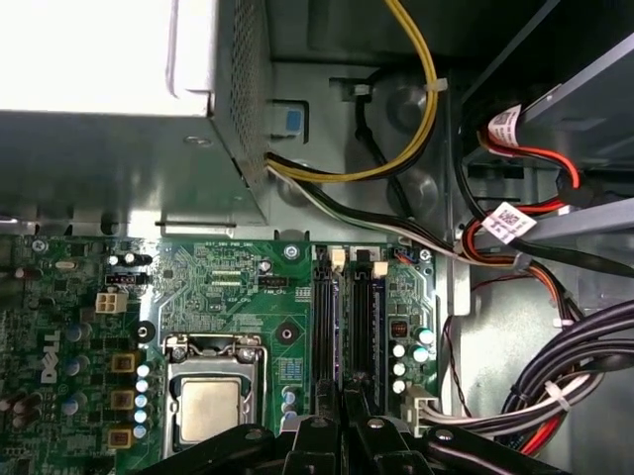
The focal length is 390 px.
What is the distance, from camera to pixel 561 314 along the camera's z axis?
17.7 centimetres

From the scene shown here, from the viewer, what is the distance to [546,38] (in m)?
0.151

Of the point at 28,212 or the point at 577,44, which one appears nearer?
the point at 577,44

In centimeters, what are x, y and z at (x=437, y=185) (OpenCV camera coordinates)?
(7.2, -3.4, 23.1)

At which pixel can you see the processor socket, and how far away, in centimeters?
(210, 397), 19.7 centimeters

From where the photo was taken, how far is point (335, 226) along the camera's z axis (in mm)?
223

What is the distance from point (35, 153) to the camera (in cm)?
9.6

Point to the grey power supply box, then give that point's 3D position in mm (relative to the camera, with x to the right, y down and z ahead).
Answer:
(100,148), at (-50, -22, 91)

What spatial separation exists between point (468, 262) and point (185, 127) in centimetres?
16.9

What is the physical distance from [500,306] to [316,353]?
114 millimetres

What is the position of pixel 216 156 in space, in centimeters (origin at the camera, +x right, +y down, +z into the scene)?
(-2.4, -2.1, 9.7)

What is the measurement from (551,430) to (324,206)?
141 millimetres

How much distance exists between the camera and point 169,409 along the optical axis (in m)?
0.196

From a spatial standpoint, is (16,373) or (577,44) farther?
(16,373)

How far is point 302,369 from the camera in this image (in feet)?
0.678

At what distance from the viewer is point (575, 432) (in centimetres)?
23.0

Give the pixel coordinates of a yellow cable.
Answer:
[430,107]

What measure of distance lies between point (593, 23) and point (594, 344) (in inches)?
4.64

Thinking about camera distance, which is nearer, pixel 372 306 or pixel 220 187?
pixel 220 187

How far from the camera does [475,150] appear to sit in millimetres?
208
